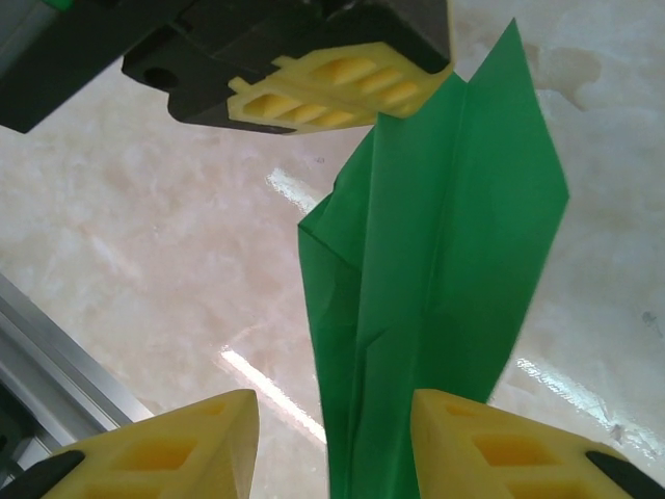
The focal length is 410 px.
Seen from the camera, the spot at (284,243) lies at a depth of 22.5 centimetres.
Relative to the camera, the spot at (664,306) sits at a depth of 18.6 centimetres.
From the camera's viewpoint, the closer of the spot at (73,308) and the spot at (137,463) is the spot at (137,463).
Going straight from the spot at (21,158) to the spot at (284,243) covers 19.1 centimetres.
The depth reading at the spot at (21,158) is 26.5 centimetres.
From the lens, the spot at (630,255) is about 19.0 centimetres away.
